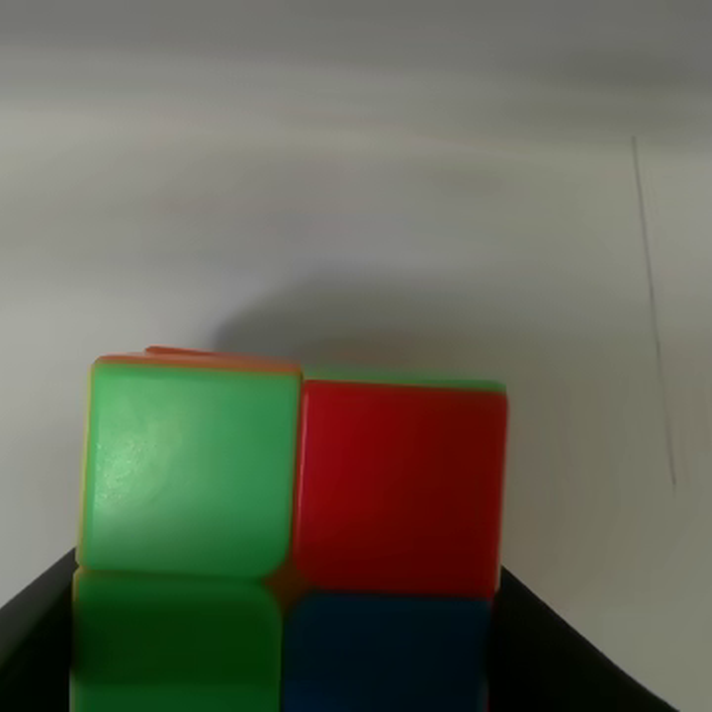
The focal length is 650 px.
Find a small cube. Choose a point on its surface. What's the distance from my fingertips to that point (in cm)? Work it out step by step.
Where the fingertips would meet: at (283, 561), depth ≈ 9.9 cm
Small cube: at (384, 651), depth ≈ 7.6 cm
Ahead = object depth - fingertip depth = 7.6 - 9.9 = -2.3 cm
Right of the fingertips ≈ 1.2 cm
Down from the fingertips ≈ 0.3 cm
Straight-line distance = √(ahead² + right² + down²) = √((-2.3)² + 1.2² + 0.3²) = 2.6 cm
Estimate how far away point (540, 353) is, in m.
0.156
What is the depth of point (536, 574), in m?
0.140
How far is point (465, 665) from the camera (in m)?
0.077
